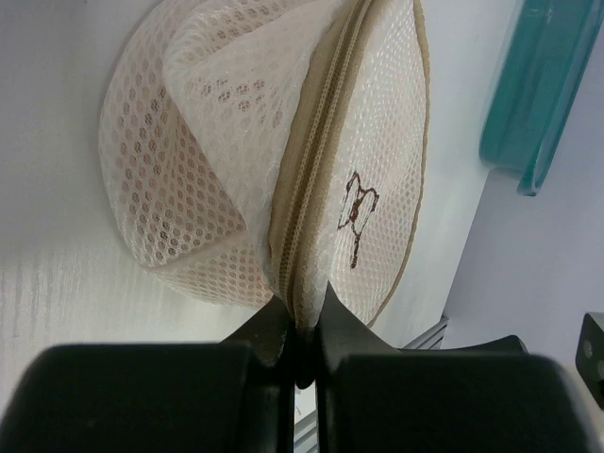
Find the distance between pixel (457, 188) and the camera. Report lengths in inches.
21.2 in
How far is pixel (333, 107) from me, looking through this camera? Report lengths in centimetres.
8.5 cm
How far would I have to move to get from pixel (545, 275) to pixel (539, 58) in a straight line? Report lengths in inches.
15.0 in
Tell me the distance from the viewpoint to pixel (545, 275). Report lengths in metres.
0.685 m
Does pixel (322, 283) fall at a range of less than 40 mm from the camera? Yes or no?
no
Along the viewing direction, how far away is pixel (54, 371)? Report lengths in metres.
0.033 m
